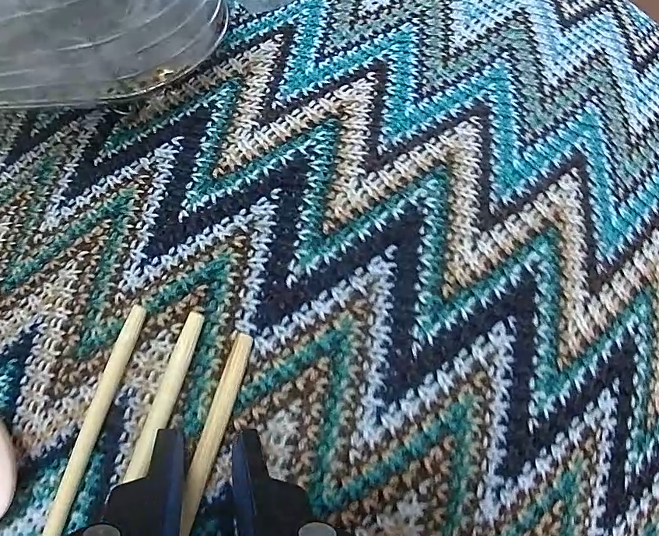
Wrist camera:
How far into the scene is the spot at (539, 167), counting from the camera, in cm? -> 15.1
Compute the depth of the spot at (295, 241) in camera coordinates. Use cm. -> 14.1
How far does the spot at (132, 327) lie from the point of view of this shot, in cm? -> 12.9
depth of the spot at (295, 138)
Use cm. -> 15.5
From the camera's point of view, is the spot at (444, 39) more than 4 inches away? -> yes
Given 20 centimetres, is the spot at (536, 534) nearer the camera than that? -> yes
